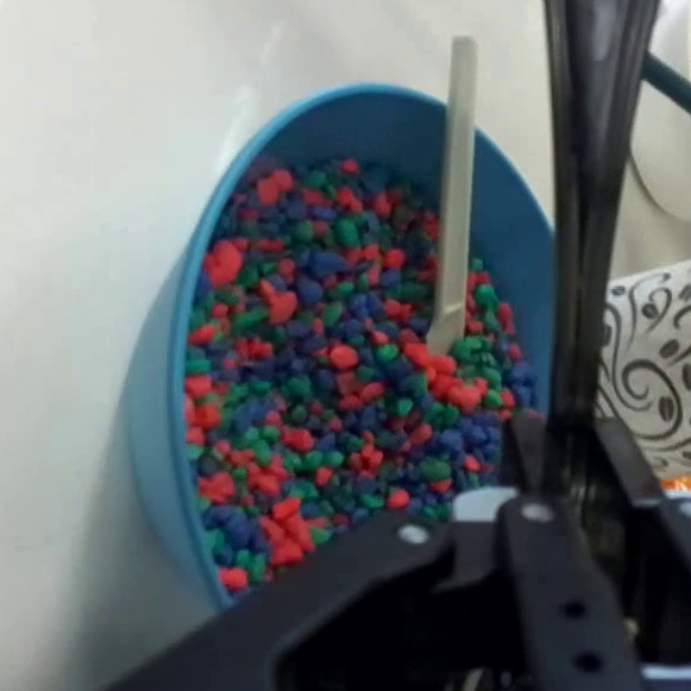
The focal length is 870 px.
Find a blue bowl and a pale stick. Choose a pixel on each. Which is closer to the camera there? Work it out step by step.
Blue bowl: at (163, 410), depth ~ 18.1 cm
Pale stick: at (456, 192), depth ~ 26.0 cm
Depths: 18.1 < 26.0
Answer: blue bowl
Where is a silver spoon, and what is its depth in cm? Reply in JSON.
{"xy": [598, 121], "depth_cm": 15.0}
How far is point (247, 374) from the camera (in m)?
0.250
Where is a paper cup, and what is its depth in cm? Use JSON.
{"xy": [685, 359], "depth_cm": 27.8}
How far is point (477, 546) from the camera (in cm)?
12.8
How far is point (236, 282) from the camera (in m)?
0.235
